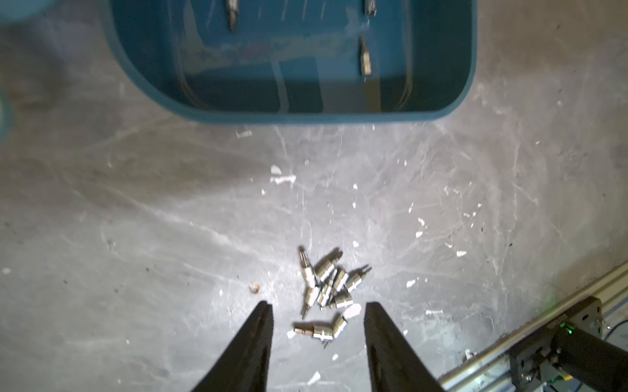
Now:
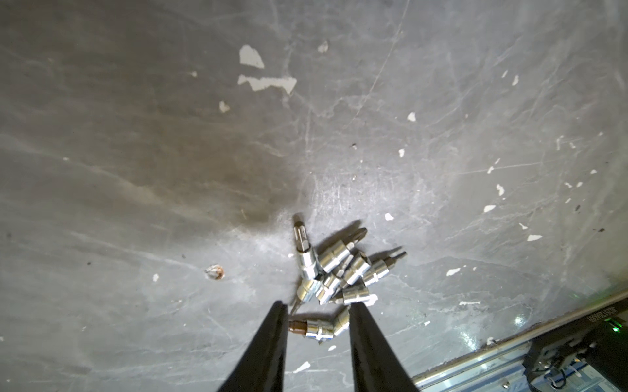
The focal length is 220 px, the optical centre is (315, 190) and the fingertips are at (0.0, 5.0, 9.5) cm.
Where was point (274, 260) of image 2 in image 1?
[288, 277]
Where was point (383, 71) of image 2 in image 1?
[336, 168]
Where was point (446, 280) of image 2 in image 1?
[408, 290]
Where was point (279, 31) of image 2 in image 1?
[287, 158]
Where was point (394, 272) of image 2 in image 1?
[368, 285]
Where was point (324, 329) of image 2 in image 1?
[326, 331]
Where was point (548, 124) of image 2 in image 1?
[434, 181]
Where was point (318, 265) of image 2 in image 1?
[316, 277]
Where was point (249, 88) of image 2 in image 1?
[275, 182]
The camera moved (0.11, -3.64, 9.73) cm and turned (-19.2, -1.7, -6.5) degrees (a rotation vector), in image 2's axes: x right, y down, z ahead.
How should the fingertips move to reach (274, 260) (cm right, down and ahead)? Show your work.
In image 1: (288, 277)
Lens distortion: small
Without the rotation = (288, 277) rotated by (19.2, 1.7, 6.5) degrees = (291, 196)
Parallax in y = 196 - 260 = -64 px
Pixels from centre = 196 - 190 = 6 px
Depth = (focal length × move down - pixels from centre × move ahead) / parallax = (220 × (-3.64) - 6 × 9.73) / (-64) = (-800.8 - 58.38) / (-64) = -859.18 / (-64) = 13.4 cm
Right of the camera ≈ -2.5 cm
Down from the camera ≈ 4.0 cm
From the fingertips = (right, down, depth) - fingertips = (-2.5, 4.0, 13.4) - (0.0, 5.0, 9.5) = (-2.5, -1.0, 3.9) cm
Between the fingers? no
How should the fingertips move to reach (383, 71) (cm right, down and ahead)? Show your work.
In image 1: (336, 168)
Lens distortion: small
Without the rotation = (336, 168) rotated by (19.2, 1.7, 6.5) degrees = (352, 91)
Parallax in x = 352 - 383 = -31 px
Pixels from centre = 352 - 315 = 37 px
Depth = (focal length × move right - pixels from centre × move ahead) / parallax = (220 × 0.11 - 37 × 9.73) / (-31) = (24.2 - 360.01) / (-31) = -335.81 / (-31) = 10.8 cm
Right of the camera ≈ 3.3 cm
Down from the camera ≈ -5.5 cm
From the fingertips = (right, down, depth) - fingertips = (3.3, -5.5, 10.8) - (0.0, 5.0, 9.5) = (3.3, -10.5, 1.3) cm
Between the fingers? no
